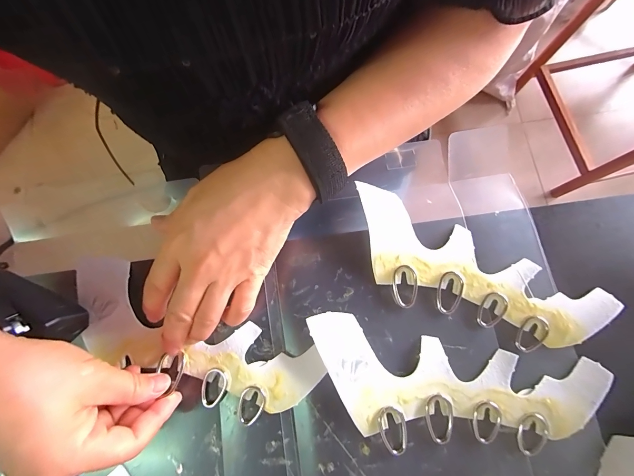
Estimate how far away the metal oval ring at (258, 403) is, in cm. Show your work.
Edge pixels: (257, 386), (244, 425)
Physical size: about 3.1 cm
Size in pixels = sqrt((257 - 244)^2 + (425 - 386)^2) = 41 px
Focal length: about 300 px
Distance = focal length * physical size / size in pixels = 300 * 3.1 / 41 = 22.7 cm
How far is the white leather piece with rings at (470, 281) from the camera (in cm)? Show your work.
Edge pixels: (355, 184), (624, 307)
Physical size: about 23.3 cm
Size in pixels = sqrt((624 - 355)^2 + (307 - 184)^2) = 296 px
Distance = focal length * physical size / size in pixels = 300 * 23.3 / 296 = 23.6 cm
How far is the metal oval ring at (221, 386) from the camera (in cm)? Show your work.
Edge pixels: (218, 368), (209, 408)
Physical size: about 3.1 cm
Size in pixels = sqrt((218 - 209)^2 + (408 - 368)^2) = 41 px
Distance = focal length * physical size / size in pixels = 300 * 3.1 / 41 = 22.7 cm
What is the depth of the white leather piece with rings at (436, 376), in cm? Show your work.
Edge pixels: (307, 326), (612, 382)
Physical size: about 22.7 cm
Size in pixels = sqrt((612 - 307)^2 + (382 - 326)^2) = 310 px
Distance = focal length * physical size / size in pixels = 300 * 22.7 / 310 = 22.0 cm
